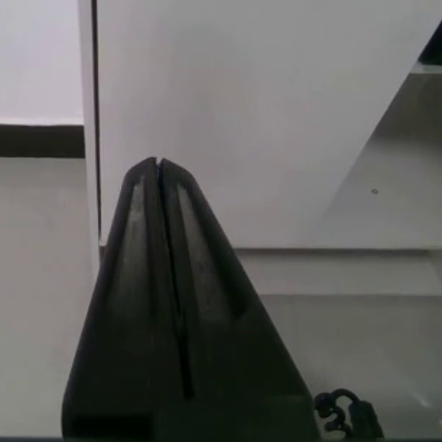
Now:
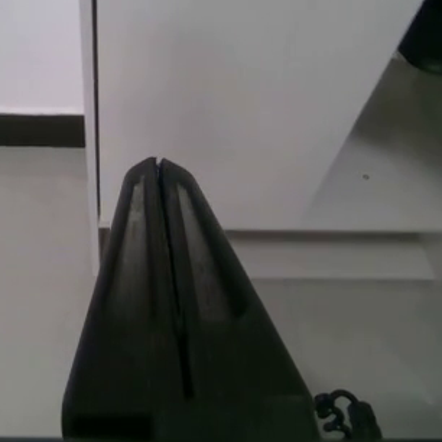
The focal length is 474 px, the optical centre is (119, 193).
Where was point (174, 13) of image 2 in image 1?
[177, 30]
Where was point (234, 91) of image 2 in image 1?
[241, 110]
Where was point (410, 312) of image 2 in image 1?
[420, 330]
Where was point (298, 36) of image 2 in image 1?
[308, 54]
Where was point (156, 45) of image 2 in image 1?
[159, 63]
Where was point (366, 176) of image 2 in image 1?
[375, 191]
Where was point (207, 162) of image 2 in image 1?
[211, 180]
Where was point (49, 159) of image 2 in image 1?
[49, 171]
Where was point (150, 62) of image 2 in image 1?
[153, 81]
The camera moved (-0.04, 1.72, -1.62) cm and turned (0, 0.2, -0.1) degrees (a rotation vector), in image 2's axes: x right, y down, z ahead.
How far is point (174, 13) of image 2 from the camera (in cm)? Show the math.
In image 1: (177, 30)
Lens distortion: small
With the camera's turn undone = (177, 30) rotated by (0, -0.2, 0.1) degrees = (176, 30)
Parallax in y = 30 - 13 = 17 px
Pixels from centre = 30 - 193 = -163 px
Depth = (focal length · move down - pixels from centre · move ahead) / parallax = (474 · 1.72 - (-163) · (-1.62)) / 17 = (815.28 - 264.06) / 17 = 551.22 / 17 = 32.4 cm
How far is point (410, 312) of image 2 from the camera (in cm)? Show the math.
In image 1: (420, 330)
Lens distortion: too large to triangulate
Estimated depth ≈ 59.1 cm
